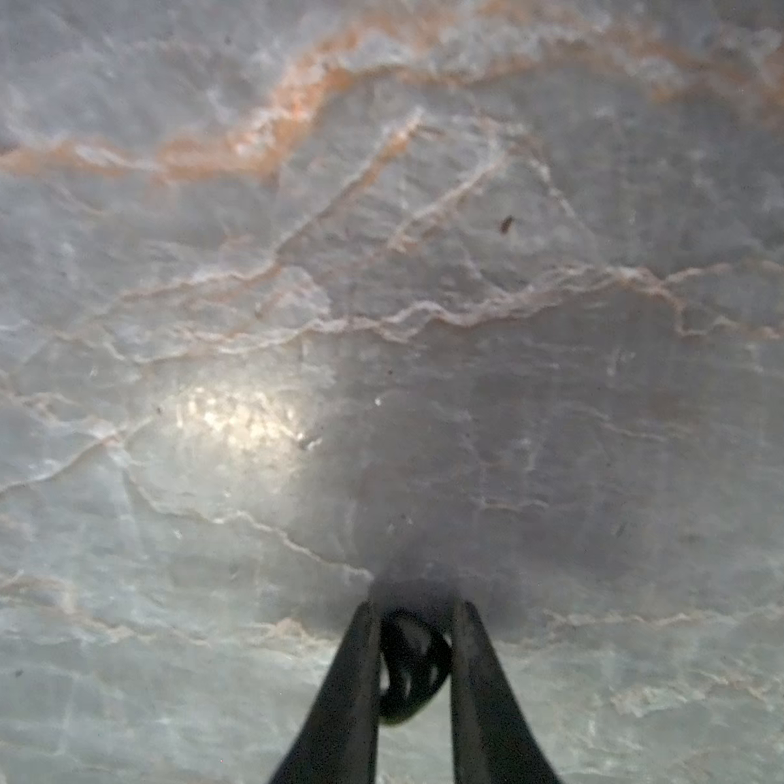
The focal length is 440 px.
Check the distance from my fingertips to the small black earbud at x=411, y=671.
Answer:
0.9 cm
